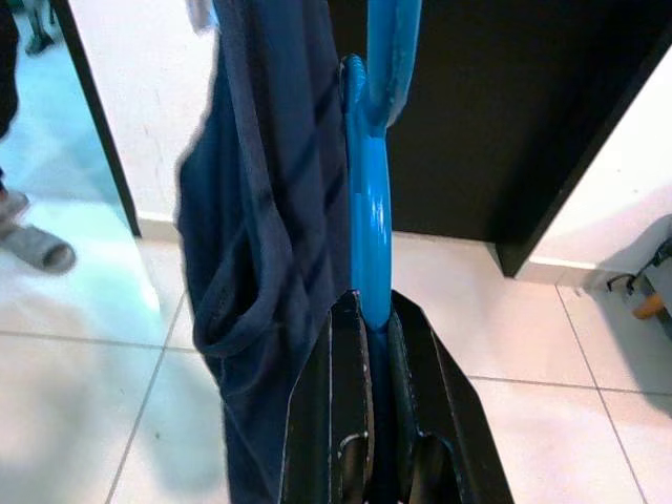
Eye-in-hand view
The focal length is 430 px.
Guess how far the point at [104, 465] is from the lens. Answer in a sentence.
Seen from the camera, the point at [104, 465] lies at a depth of 0.833 metres.
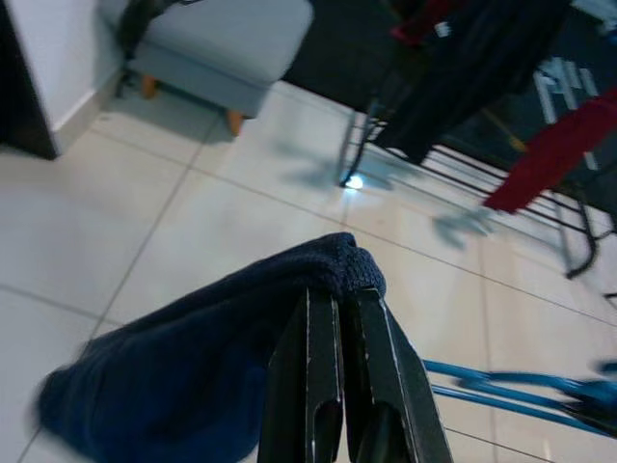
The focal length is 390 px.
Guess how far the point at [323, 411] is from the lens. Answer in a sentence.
Seen from the camera, the point at [323, 411] lies at a depth of 0.066 metres.
